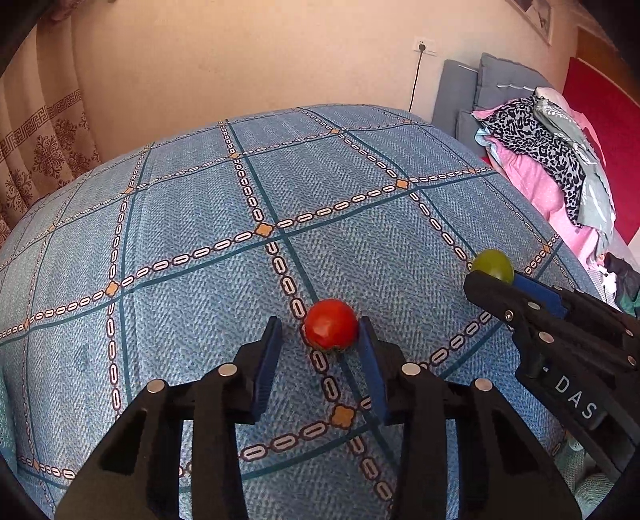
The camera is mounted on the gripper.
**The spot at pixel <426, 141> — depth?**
Estimated at 26.8 cm.

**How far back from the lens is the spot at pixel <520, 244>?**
17.2 cm, roughly.

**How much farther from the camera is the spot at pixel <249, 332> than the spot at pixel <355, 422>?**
The gap is 2.6 cm.

